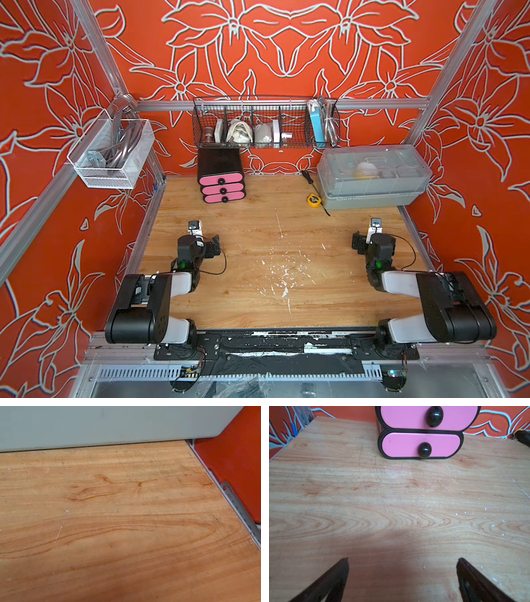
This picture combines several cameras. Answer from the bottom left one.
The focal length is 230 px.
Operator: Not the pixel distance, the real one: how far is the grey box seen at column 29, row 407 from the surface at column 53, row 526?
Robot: 10 cm
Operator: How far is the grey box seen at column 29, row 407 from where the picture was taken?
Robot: 19 cm
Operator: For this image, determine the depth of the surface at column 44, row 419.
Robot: 20 cm
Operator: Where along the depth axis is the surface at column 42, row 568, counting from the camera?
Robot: 17 cm
